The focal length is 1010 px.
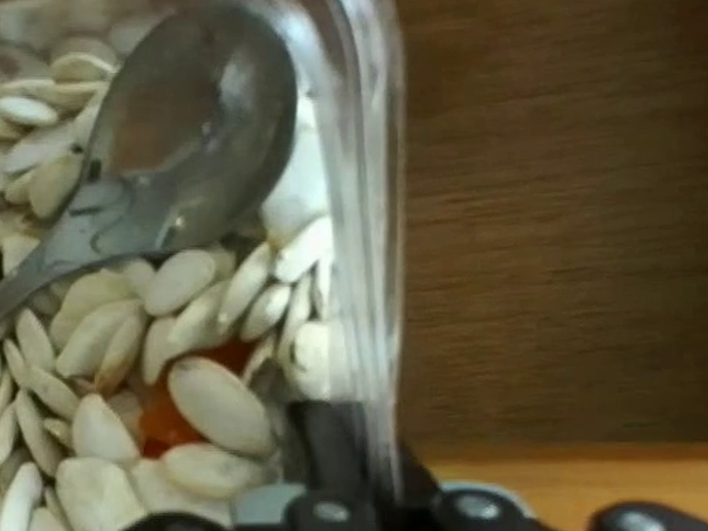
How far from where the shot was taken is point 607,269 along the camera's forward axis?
50.4cm

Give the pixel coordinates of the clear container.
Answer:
[376, 187]

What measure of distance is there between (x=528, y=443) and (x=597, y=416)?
33 millimetres

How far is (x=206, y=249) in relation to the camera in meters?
0.18

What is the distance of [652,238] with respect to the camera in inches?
19.81

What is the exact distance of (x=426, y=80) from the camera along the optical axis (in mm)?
510

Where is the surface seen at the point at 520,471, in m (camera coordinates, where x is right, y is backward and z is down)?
(0.040, -0.257, 0.051)

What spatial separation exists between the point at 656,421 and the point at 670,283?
0.211 feet

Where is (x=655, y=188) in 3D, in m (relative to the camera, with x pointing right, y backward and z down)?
(0.135, -0.504, -0.034)

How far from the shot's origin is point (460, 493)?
136mm

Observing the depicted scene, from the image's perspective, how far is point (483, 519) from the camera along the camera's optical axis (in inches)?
5.09

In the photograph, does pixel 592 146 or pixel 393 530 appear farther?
pixel 592 146

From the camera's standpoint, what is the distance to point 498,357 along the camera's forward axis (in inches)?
19.91

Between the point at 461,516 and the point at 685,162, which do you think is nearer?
the point at 461,516

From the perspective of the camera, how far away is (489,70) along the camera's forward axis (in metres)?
0.51

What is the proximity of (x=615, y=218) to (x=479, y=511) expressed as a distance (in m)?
0.39

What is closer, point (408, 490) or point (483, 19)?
point (408, 490)

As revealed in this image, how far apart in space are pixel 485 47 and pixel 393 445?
382 millimetres

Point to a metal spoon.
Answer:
(62, 255)
